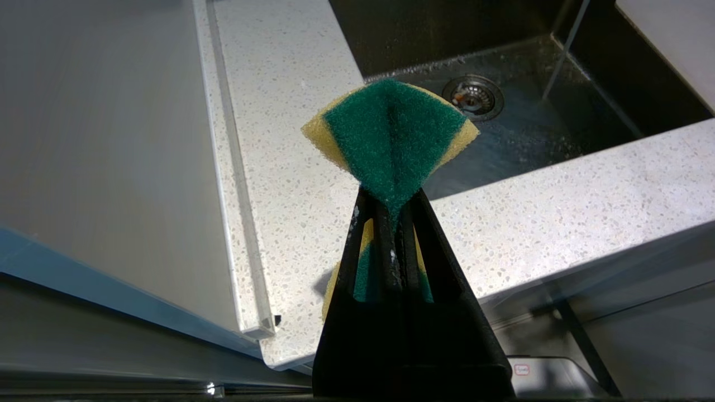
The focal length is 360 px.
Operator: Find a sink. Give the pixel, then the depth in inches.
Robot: [530, 134], 23.4 inches
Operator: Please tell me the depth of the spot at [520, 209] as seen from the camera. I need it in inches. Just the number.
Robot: 13.4
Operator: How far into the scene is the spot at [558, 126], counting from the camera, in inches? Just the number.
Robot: 23.7
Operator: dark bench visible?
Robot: nope
